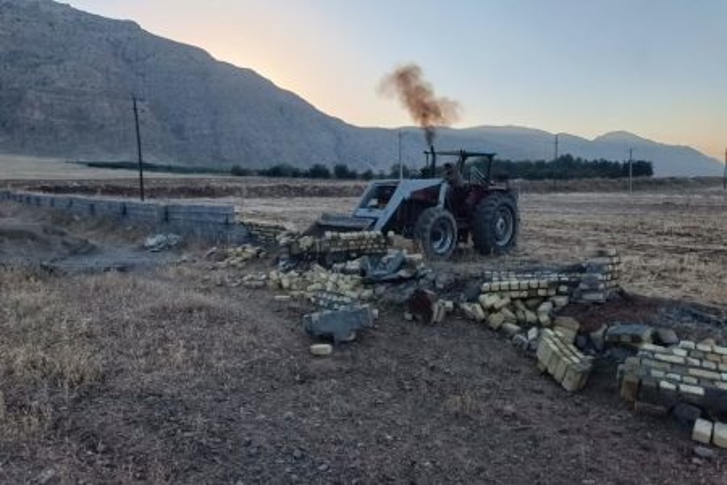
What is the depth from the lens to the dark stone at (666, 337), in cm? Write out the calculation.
Opposite edges: (654, 336), (678, 336)
Physical size across the line of sight ≈ 20.0 cm
Size in the image = 678 − 654 = 24 px
Focal length ≈ 680 px
Distance = focal length × physical size / size in the image = 680 × 20.0 / 24 = 566.7 cm
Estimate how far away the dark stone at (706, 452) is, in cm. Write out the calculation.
Opposite edges: (693, 450), (716, 455)
Physical size across the line of sight ≈ 16.3 cm
Size in the image = √((716 − 693)² + (455 − 450)²) = 24 px
Distance = focal length × physical size / size in the image = 680 × 16.3 / 24 = 461.8 cm
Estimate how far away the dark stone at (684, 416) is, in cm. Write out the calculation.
Opposite edges: (673, 406), (695, 421)
Physical size across the line of sight ≈ 19.1 cm
Size in the image = √((695 − 673)² + (421 − 406)²) = 27 px
Distance = focal length × physical size / size in the image = 680 × 19.1 / 27 = 481.0 cm
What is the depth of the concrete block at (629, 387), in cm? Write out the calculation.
Opposite edges: (629, 373), (629, 401)
Physical size across the line of sight ≈ 21.7 cm
Size in the image = 401 − 373 = 28 px
Distance = focal length × physical size / size in the image = 680 × 21.7 / 28 = 527.0 cm
